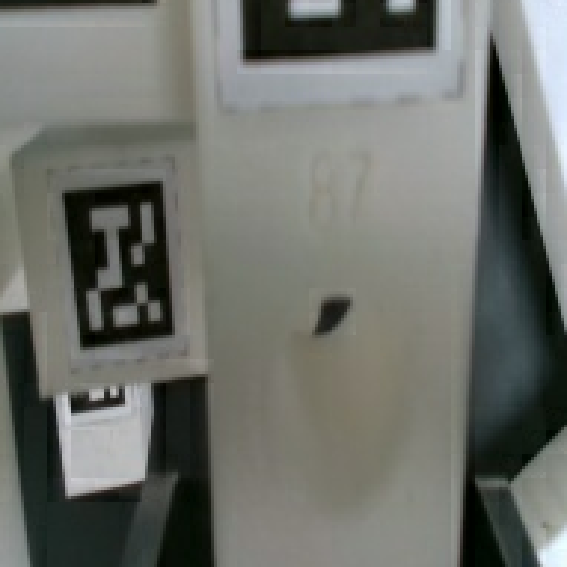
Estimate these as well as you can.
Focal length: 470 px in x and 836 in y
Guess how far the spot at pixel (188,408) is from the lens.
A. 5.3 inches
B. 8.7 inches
B

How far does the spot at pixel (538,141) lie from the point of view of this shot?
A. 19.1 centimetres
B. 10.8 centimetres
A

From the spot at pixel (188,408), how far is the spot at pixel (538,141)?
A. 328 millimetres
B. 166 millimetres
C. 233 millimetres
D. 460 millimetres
B

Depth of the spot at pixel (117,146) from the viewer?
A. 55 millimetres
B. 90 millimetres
B

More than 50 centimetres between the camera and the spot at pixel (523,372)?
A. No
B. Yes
A

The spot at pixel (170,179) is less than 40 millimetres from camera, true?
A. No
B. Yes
A

